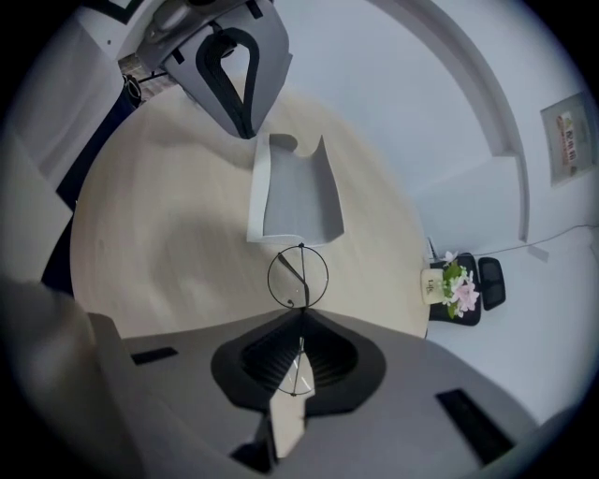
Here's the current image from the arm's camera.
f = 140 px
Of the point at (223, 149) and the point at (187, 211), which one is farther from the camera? The point at (223, 149)
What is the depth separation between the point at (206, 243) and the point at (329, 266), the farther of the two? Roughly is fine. 7 centimetres
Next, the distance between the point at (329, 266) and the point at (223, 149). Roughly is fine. 21 centimetres
